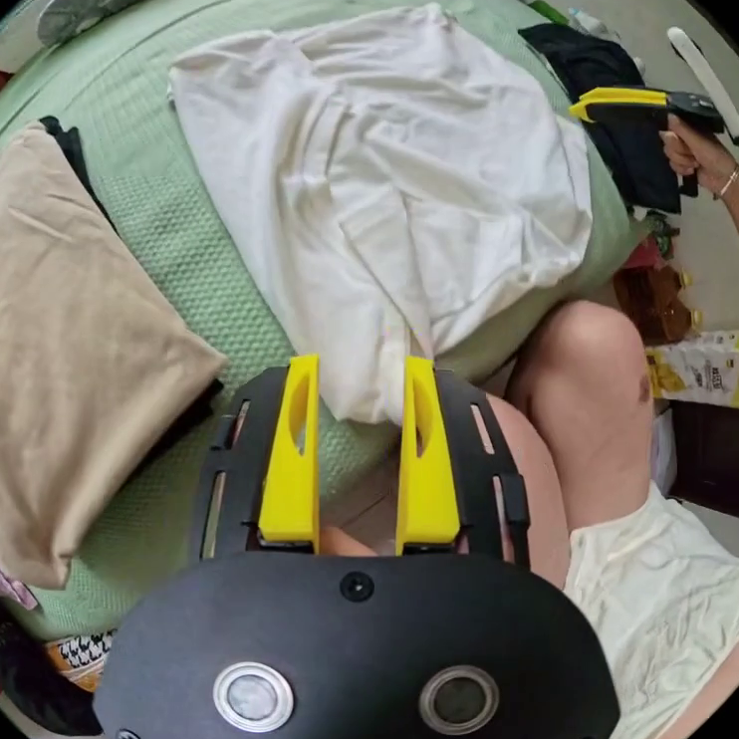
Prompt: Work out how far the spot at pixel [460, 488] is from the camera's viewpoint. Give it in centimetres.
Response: 7 centimetres

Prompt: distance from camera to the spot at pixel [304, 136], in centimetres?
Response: 18 centimetres

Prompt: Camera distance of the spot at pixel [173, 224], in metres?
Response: 0.17 metres

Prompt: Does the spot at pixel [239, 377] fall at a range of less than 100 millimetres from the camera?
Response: no

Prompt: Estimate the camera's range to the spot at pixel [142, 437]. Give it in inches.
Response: 5 inches

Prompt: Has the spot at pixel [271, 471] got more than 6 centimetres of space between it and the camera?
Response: yes

